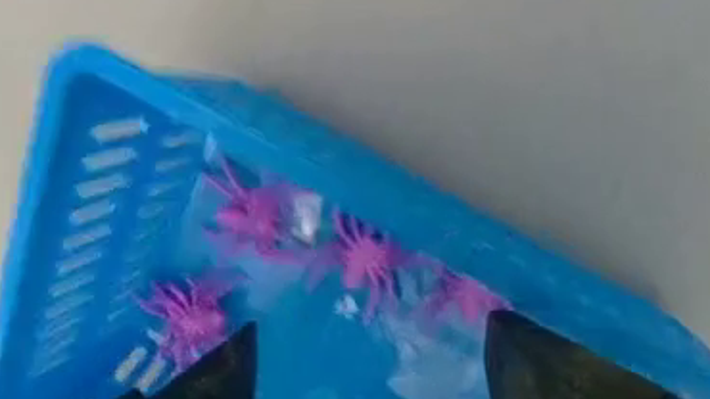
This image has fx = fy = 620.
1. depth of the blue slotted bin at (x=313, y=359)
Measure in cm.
18.9 centimetres.
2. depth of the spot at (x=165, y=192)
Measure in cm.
16.5 centimetres.
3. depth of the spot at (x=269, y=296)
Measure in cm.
18.3 centimetres.
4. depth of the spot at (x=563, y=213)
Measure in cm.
15.9 centimetres.
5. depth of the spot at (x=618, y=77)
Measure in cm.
14.6 centimetres.
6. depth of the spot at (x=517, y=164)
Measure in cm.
15.7 centimetres.
